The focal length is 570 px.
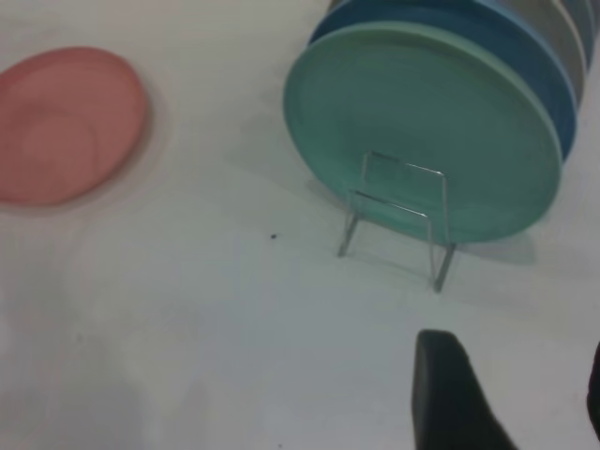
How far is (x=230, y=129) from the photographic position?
1.873 ft

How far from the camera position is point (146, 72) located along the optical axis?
62.6cm

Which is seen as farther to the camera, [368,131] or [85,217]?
[85,217]

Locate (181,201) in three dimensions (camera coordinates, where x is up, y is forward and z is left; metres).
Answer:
(0.027, 0.535, 0.107)

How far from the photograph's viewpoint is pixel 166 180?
549 millimetres

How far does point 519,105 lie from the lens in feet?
1.099

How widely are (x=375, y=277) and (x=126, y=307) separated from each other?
212 millimetres

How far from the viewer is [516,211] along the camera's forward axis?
0.401 m

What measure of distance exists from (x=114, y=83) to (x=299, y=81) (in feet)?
0.973

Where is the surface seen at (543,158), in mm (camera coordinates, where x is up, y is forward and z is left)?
(44, 355, -153)

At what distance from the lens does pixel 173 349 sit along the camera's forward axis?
462 millimetres

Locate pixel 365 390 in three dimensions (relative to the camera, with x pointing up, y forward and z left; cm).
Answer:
(-12.0, 42.6, -5.1)

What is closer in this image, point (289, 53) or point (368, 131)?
point (368, 131)

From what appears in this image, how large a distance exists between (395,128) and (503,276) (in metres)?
0.153

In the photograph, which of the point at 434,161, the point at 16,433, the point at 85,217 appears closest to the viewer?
the point at 434,161

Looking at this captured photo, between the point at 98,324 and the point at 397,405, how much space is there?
25.3cm

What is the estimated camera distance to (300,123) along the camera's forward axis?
0.441 metres

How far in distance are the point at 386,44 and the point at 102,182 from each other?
0.328m

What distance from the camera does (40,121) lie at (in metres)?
0.604

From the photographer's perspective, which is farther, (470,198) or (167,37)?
(167,37)

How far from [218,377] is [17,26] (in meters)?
0.519

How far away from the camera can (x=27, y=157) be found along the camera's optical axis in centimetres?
58.3

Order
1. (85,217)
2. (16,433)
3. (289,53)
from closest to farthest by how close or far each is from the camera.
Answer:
1. (16,433)
2. (85,217)
3. (289,53)
